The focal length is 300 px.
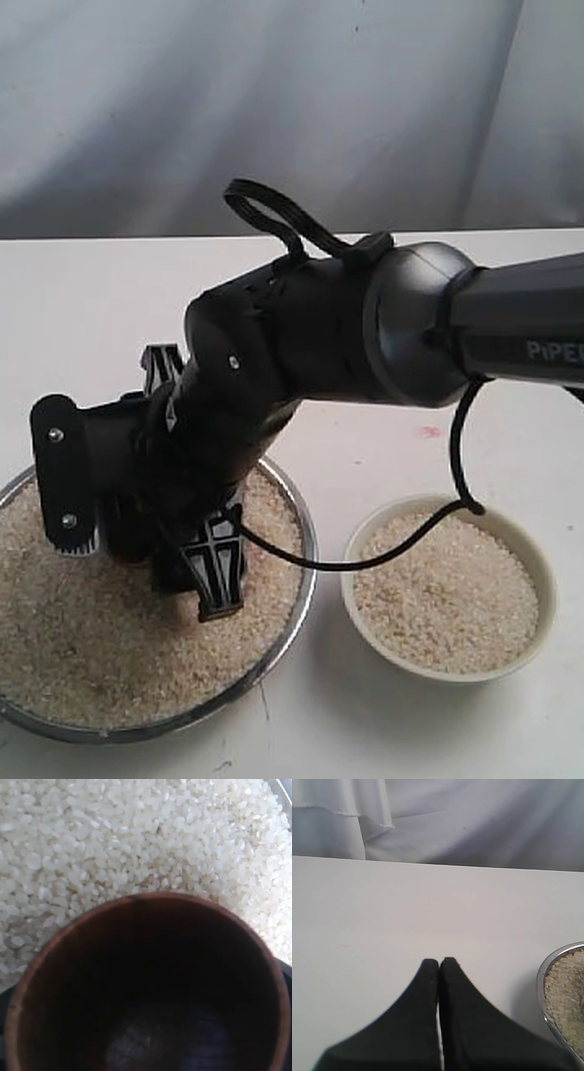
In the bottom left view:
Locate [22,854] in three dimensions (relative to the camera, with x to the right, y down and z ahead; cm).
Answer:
(-4.3, -2.5, 10.6)

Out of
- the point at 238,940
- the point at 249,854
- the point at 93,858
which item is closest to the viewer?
the point at 238,940

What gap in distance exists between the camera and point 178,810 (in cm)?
12.5

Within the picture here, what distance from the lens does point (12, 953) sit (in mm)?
112

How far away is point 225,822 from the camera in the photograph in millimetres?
135

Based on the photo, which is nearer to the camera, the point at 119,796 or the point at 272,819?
the point at 119,796

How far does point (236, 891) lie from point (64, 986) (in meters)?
0.087

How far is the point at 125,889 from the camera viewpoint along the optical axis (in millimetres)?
124

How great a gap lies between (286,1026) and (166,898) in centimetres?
4.6

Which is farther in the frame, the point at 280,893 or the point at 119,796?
the point at 280,893

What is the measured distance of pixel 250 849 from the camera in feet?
0.449

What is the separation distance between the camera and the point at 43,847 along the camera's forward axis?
0.354 feet

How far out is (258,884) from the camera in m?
0.139

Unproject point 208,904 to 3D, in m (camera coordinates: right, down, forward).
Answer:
(0.019, -0.006, 0.091)

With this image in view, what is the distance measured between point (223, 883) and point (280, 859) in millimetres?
34

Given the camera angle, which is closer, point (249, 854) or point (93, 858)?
point (93, 858)

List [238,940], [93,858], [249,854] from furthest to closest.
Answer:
[249,854] → [93,858] → [238,940]

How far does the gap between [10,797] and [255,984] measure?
10.4 centimetres

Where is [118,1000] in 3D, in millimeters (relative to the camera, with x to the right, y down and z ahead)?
(-11, 29, 118)

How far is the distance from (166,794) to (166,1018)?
92 mm

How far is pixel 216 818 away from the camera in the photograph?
133mm

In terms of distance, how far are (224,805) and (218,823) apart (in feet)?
0.034

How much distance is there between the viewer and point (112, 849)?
4.53 inches
